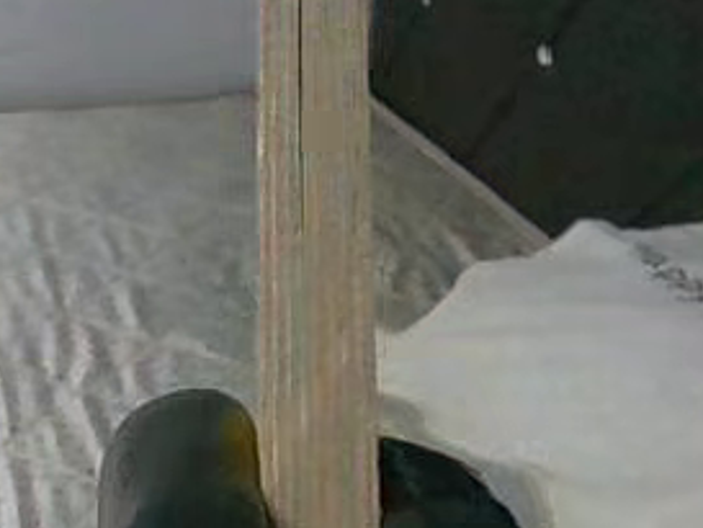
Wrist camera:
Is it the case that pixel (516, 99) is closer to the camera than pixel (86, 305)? No.
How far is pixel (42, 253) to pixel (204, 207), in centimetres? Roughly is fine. 20 cm.
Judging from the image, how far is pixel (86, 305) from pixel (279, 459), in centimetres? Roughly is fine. 87 cm.
